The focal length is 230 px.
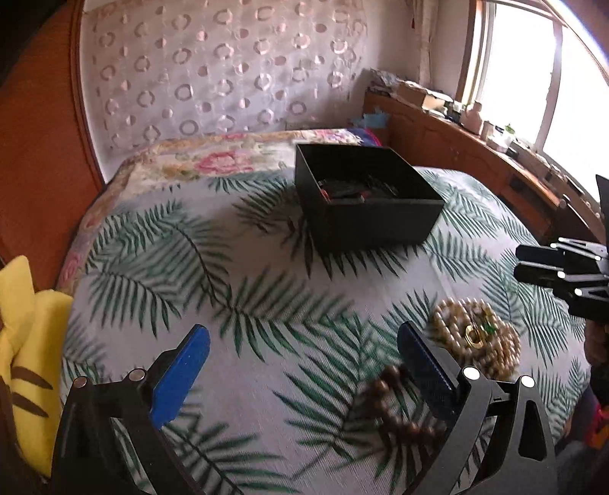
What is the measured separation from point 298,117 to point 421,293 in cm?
202.6

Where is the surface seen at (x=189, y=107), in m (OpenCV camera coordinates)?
(-0.902, -1.190, 1.397)

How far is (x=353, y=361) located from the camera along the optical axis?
5.86 inches

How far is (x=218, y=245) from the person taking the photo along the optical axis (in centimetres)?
21.1

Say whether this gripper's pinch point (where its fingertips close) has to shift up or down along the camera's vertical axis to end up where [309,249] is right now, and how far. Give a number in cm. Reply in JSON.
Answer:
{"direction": "up", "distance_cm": 4.4}

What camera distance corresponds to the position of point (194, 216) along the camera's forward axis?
0.24m

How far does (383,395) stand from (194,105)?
203.3cm

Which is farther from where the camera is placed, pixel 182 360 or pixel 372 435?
pixel 372 435

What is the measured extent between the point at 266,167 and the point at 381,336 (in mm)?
883

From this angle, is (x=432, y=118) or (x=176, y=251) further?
(x=432, y=118)

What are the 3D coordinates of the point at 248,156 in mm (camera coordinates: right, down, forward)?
(-254, -468, 978)

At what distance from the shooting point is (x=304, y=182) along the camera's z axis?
22.4cm

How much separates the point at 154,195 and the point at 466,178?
1.842 feet

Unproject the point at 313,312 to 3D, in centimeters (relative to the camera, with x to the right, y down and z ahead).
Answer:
(0.7, 4.0, 17.3)

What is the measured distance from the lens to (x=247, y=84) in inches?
56.56

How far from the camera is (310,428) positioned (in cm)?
11.7

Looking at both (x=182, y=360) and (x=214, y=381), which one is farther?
(x=214, y=381)

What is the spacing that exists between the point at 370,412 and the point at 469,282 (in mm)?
170

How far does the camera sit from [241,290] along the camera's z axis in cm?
18.1

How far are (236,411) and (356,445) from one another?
0.08 metres

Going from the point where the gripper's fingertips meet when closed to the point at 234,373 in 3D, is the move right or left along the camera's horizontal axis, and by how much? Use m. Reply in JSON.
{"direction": "left", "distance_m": 0.046}

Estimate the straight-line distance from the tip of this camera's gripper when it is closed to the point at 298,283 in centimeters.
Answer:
6.0

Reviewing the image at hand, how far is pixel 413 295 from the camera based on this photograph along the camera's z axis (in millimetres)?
188

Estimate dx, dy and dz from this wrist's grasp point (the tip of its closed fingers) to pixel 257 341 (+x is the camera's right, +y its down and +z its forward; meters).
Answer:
(-0.032, 0.023, 0.024)

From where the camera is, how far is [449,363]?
7.0 cm

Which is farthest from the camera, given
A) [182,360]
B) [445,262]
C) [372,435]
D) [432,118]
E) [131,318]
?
[432,118]

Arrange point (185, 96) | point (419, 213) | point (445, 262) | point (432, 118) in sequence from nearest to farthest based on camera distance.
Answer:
point (419, 213) < point (445, 262) < point (432, 118) < point (185, 96)
